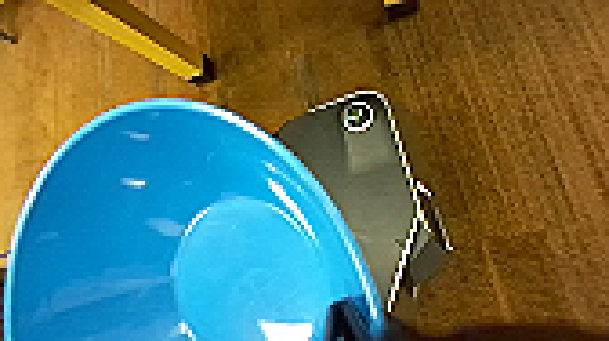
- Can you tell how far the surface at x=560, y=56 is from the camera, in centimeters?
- 70 cm
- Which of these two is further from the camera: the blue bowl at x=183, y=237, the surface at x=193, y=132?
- The blue bowl at x=183, y=237
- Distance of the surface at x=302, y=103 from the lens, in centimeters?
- 97 cm
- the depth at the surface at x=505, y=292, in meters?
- 0.68 m
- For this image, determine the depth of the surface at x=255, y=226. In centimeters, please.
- 18 cm
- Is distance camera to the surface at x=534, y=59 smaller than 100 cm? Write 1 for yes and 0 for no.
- 1
